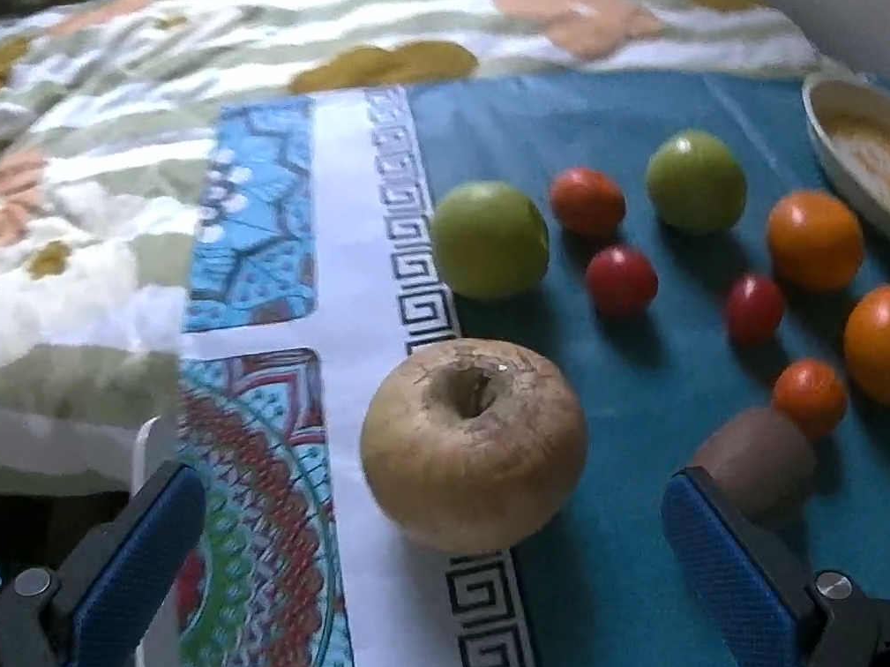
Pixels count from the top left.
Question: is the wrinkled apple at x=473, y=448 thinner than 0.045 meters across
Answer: No

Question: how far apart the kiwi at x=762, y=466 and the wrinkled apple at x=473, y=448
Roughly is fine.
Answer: 0.11 meters

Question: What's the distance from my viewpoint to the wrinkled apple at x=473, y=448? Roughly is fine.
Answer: 0.15 meters

